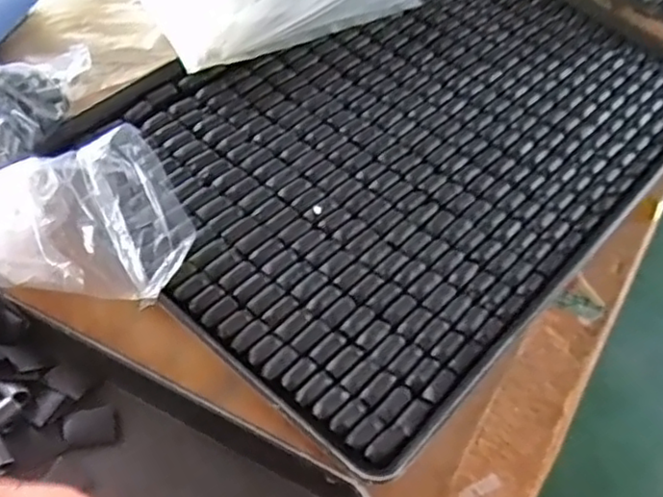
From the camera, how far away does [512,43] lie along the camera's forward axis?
2.345 ft

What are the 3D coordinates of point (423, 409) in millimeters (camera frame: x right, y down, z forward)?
(63, 111, 449)

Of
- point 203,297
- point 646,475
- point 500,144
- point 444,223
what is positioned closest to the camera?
point 203,297

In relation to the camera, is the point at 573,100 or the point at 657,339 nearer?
the point at 573,100

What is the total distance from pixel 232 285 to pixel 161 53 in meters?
0.275

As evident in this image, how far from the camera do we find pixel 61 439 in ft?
1.327

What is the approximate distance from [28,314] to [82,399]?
2.83 inches

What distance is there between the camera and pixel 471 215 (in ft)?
1.857

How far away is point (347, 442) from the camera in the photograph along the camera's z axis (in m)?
0.426

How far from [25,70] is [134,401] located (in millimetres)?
306

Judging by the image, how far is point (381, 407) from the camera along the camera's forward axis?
0.448 metres

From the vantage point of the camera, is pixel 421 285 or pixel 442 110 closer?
pixel 421 285

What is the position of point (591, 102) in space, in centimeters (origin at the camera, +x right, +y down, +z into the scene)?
(25.7, -14.4, 67.8)

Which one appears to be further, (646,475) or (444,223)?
(646,475)

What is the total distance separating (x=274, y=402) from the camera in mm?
428

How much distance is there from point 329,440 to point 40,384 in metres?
0.196

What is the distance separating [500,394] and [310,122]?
0.949 feet

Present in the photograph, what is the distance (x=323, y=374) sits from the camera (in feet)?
1.495

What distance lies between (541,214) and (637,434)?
0.990 meters

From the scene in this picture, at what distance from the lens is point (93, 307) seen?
0.487 meters

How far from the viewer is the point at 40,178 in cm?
44.4

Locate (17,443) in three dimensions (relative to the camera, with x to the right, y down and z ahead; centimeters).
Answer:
(-20.1, 12.5, 40.2)

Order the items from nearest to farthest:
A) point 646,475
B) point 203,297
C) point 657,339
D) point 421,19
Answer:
1. point 203,297
2. point 421,19
3. point 646,475
4. point 657,339
